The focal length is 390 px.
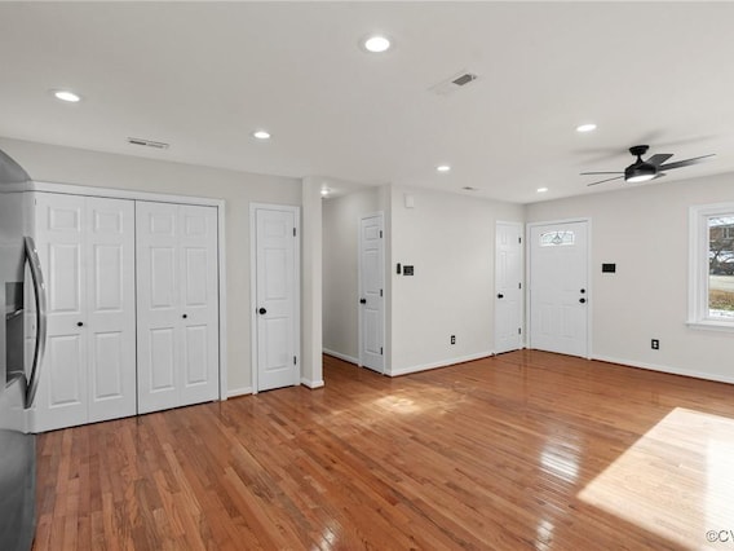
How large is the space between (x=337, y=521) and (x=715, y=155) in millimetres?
4473

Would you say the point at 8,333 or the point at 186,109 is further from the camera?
the point at 186,109

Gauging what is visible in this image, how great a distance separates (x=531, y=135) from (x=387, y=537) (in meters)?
3.18

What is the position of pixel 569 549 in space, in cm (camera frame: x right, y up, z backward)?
(103, -139, -199)

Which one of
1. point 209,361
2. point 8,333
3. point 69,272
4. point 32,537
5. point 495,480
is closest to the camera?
point 8,333

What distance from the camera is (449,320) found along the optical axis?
5875 mm

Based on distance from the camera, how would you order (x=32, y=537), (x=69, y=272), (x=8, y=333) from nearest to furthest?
(x=8, y=333)
(x=32, y=537)
(x=69, y=272)

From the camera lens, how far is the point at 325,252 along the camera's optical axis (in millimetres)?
6686

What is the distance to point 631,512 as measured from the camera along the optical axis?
7.47 feet

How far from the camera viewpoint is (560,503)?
7.77 ft

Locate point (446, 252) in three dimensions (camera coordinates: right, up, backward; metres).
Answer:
(1.19, 0.34, -5.86)

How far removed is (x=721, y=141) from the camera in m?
3.54

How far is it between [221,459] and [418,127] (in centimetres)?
301

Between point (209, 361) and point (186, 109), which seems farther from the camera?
point (209, 361)

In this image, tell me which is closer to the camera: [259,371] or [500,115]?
[500,115]

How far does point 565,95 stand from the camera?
2574mm

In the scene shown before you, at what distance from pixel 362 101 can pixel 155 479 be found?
116 inches

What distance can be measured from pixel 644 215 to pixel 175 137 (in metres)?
5.93

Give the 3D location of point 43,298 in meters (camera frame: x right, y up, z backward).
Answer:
(-1.54, -0.11, -1.89)

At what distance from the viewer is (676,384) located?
4.75 m

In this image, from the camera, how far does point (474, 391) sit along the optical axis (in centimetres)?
459

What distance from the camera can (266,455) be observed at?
3040mm

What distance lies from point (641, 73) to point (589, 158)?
6.33ft
